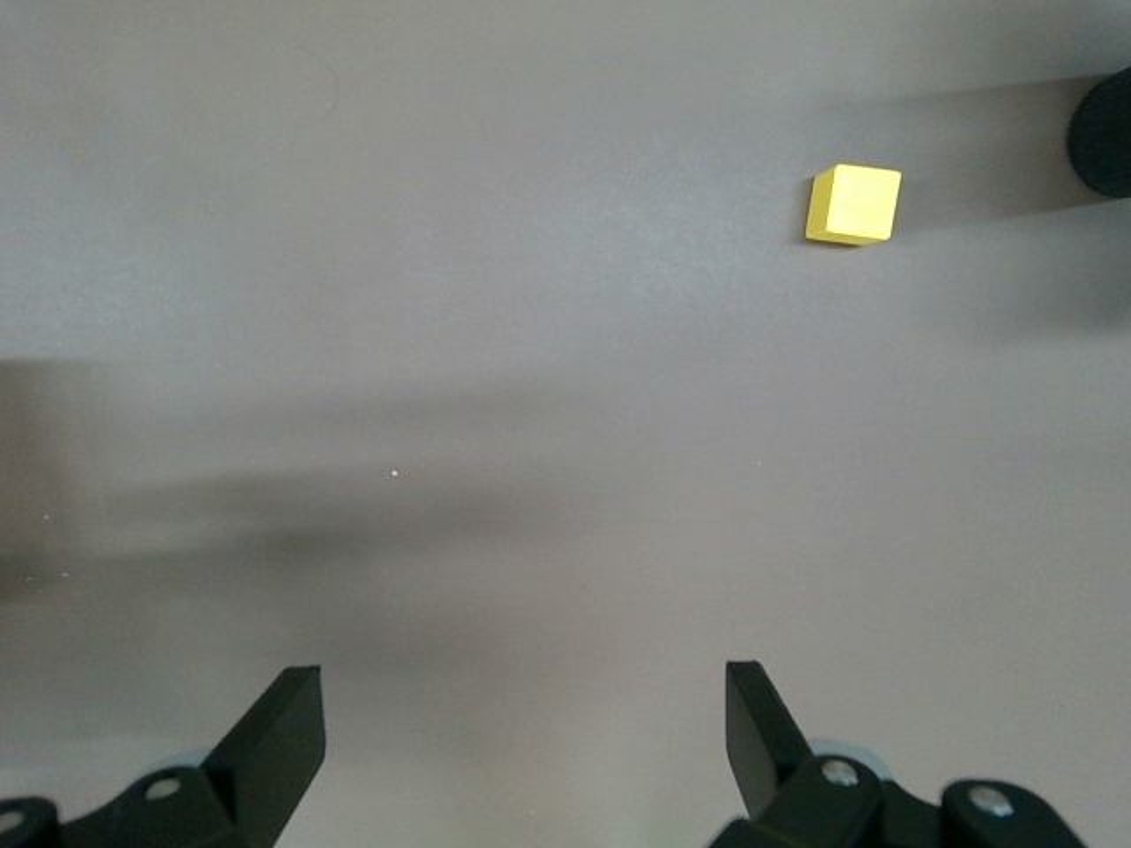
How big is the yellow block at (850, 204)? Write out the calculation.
Physical size ~ 6.2 cm
Edges: (810, 199), (894, 211)
Size in pixels = sqrt((894 - 810)**2 + (211 - 199)**2) = 85 px
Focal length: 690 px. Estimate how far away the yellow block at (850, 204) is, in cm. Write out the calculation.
Distance from the camera = focal length * physical size / size in pixels = 690 * 6.2 / 85 = 50.3 cm
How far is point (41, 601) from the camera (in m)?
0.619
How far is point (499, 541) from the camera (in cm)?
60.4
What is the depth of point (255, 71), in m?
0.537
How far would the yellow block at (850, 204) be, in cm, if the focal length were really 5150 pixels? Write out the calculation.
Distance from the camera = focal length * physical size / size in pixels = 5150 * 6.2 / 85 = 375.6 cm
